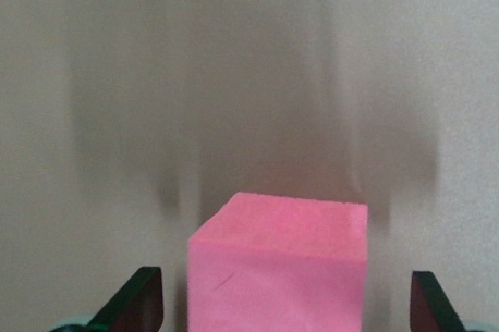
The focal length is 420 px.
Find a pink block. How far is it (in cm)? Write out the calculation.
Position in the image: (275, 289)
Opposite edges: (188, 290), (362, 295)
Size in the image = √((362 - 188)² + (295 - 290)²) = 174 px
Physical size ≈ 5.5 cm
Depth = focal length × physical size / size in the image = 420 × 5.5 / 174 = 13.3 cm
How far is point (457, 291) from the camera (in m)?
0.18
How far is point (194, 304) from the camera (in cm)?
13.4
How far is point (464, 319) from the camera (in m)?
0.19
